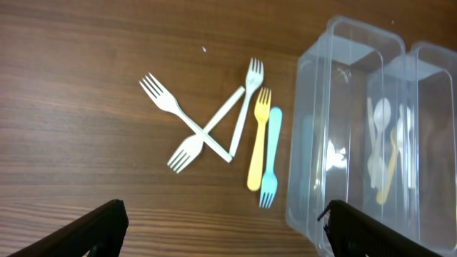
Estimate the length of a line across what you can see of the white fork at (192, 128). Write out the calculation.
Actual span ≈ 16.1 cm
Opposite edges: (142, 78), (220, 156)
Span in pixels = sqrt((220 - 142)^2 + (156 - 78)^2) = 110 px
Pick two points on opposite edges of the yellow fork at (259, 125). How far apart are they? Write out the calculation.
Actual span ≈ 16.5 cm
Opposite edges: (253, 191), (264, 88)
Span in pixels = sqrt((264 - 253)^2 + (191 - 88)^2) = 104 px
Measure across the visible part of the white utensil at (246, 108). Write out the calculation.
Actual span ≈ 16.7 cm
Opposite edges: (234, 155), (259, 59)
Span in pixels = sqrt((259 - 234)^2 + (155 - 59)^2) = 99 px
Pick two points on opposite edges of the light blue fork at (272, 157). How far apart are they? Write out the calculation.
Actual span ≈ 15.8 cm
Opposite edges: (266, 208), (278, 108)
Span in pixels = sqrt((278 - 266)^2 + (208 - 108)^2) = 101 px
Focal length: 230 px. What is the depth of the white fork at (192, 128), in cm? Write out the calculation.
Distance = focal length * actual span / span in pixels = 230 * 16.1 / 110 = 33.7 cm
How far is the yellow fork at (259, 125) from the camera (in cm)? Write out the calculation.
Distance = focal length * actual span / span in pixels = 230 * 16.5 / 104 = 36.5 cm
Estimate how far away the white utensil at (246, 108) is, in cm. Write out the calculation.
Distance = focal length * actual span / span in pixels = 230 * 16.7 / 99 = 38.8 cm
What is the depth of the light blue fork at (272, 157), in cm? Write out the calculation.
Distance = focal length * actual span / span in pixels = 230 * 15.8 / 101 = 36.0 cm
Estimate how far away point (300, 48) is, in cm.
41.7
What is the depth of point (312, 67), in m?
0.35
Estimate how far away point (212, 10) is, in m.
0.39
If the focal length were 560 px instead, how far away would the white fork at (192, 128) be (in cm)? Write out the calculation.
Distance = focal length * actual span / span in pixels = 560 * 16.1 / 110 = 82.0 cm
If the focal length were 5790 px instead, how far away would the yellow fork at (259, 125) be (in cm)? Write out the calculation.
Distance = focal length * actual span / span in pixels = 5790 * 16.5 / 104 = 918.6 cm
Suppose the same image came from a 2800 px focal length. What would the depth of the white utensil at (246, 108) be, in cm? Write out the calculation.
Distance = focal length * actual span / span in pixels = 2800 * 16.7 / 99 = 472.3 cm
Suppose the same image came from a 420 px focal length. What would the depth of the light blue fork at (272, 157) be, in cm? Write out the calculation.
Distance = focal length * actual span / span in pixels = 420 * 15.8 / 101 = 65.7 cm
